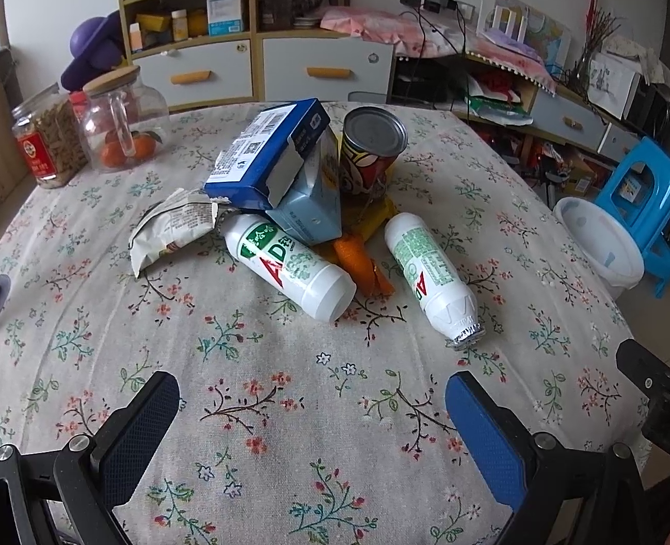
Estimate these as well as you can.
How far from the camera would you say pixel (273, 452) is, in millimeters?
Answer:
151
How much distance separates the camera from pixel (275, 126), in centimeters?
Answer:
19.9
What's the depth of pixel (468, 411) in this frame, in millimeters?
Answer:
90
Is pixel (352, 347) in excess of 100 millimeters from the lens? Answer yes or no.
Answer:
Yes
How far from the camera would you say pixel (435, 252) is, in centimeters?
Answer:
22.0
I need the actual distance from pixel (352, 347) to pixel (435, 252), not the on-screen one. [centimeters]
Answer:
8.9
